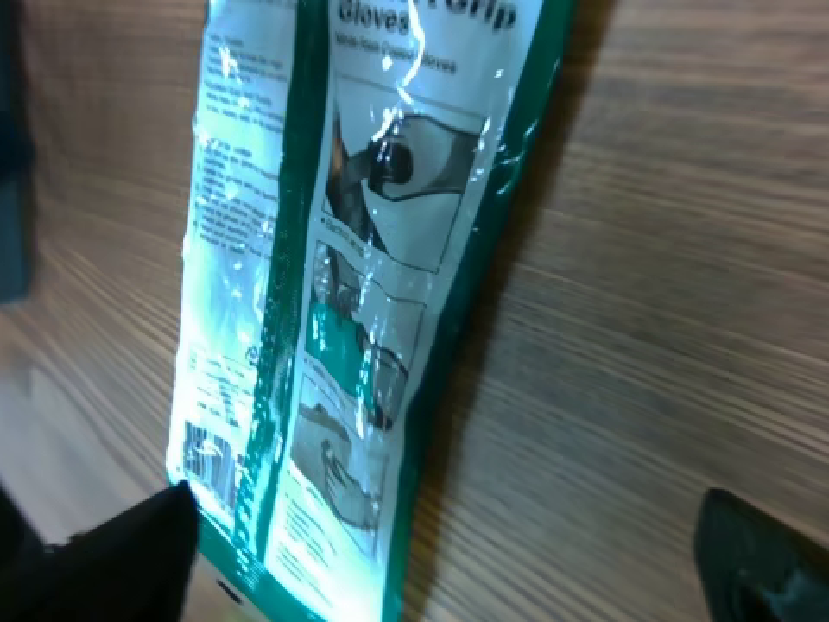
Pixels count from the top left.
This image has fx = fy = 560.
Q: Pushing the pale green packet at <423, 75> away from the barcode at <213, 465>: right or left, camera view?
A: right
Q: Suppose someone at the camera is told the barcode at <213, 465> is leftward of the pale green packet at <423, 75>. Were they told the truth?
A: yes
